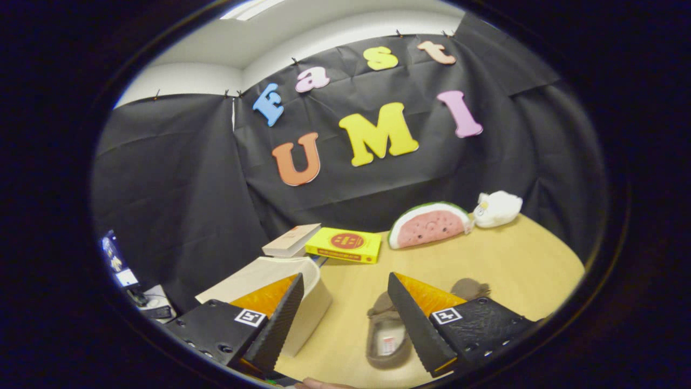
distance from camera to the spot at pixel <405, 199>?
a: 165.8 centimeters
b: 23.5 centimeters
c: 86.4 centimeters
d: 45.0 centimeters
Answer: c
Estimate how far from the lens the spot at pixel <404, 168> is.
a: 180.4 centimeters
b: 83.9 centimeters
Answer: b
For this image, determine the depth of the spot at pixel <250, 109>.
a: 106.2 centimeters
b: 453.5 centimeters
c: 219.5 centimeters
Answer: a
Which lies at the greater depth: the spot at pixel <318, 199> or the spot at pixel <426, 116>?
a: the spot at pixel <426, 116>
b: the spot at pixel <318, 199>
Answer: b
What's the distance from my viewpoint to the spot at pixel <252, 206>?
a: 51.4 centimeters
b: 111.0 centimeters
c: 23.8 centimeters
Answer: b
